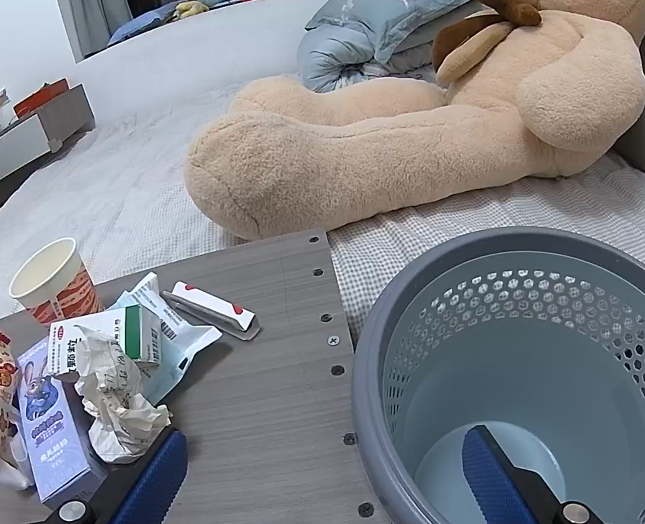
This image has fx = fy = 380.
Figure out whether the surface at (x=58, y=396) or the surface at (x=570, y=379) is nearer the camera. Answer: The surface at (x=58, y=396)
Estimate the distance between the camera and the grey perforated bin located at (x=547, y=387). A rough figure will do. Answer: Around 32 cm
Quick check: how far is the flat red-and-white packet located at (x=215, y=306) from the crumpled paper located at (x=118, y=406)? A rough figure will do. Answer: Around 11 cm
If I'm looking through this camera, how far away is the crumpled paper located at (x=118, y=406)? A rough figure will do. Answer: Around 17 cm
